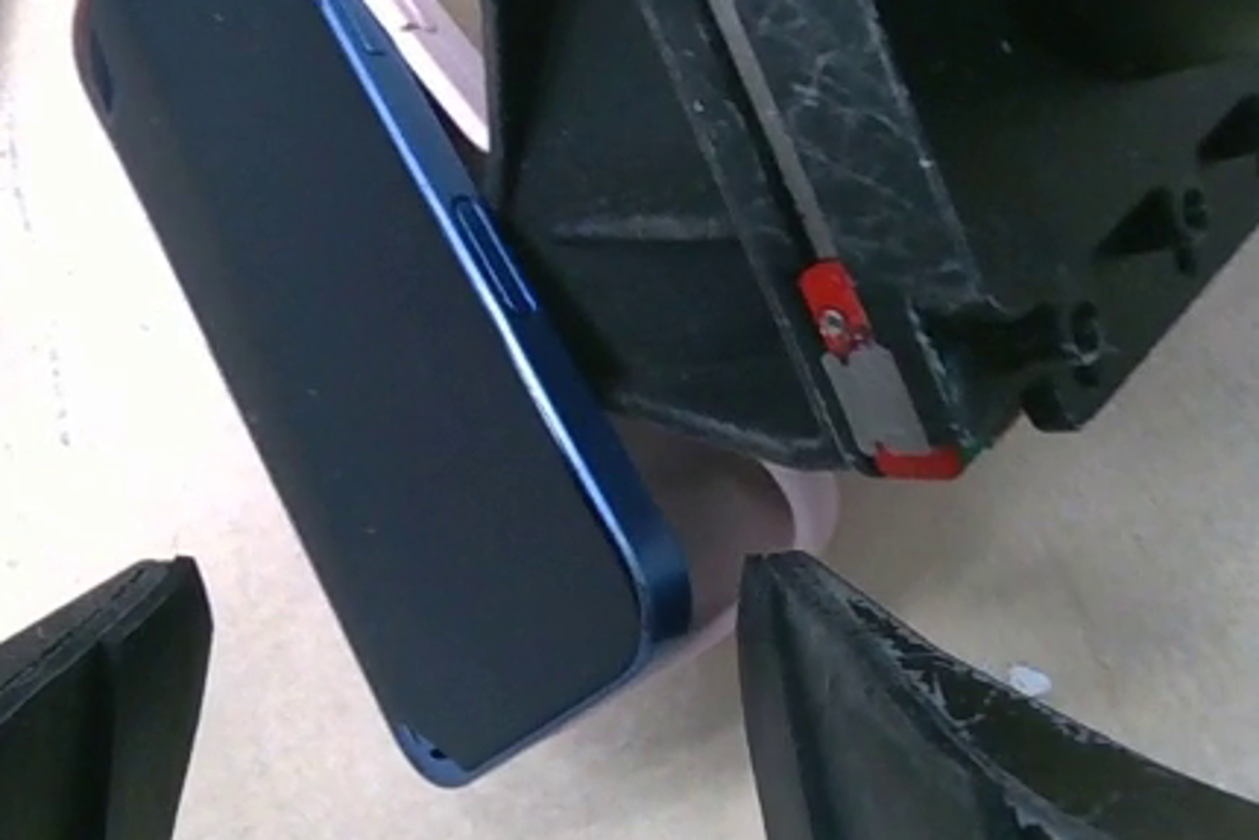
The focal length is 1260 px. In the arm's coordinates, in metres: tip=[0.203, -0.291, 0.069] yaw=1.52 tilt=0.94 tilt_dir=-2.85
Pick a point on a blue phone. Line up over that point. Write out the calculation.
Blue phone: pixel (475, 519)
Where the gripper would land: (503, 574)
Offset right in the image ≈ -0.005 m
Offset up in the image ≈ 0.006 m
Image right, in the arm's axes = (cos(yaw), sin(yaw)) = (cos(1.52), sin(1.52)) = (0.051, 0.999)
Image up, in the arm's axes = (-sin(yaw), cos(yaw)) = (-0.999, 0.051)
Move = offset right × image right + offset up × image up = -0.005 × (0.051, 0.999) + 0.006 × (-0.999, 0.051) = (-0.006, -0.005) m
New position = tip + move = (0.203, -0.291) + (-0.006, -0.005) = (0.197, -0.296) m
Length of the move = √((-0.006)² + (-0.005)²) = 0.008 m
Lined up before moving (within 0.02 m)? 0.008 < 0.02, so yes
